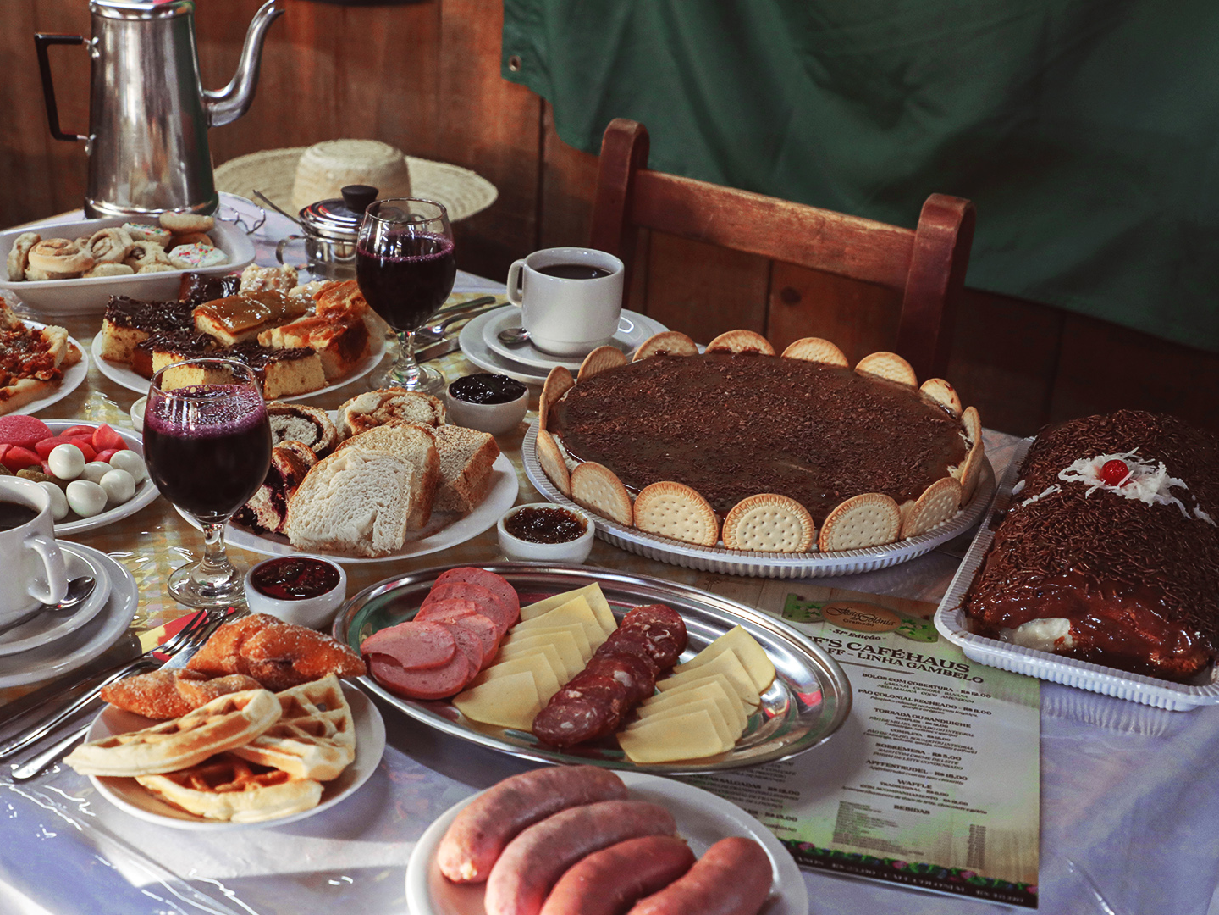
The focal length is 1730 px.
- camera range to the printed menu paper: 0.91 meters
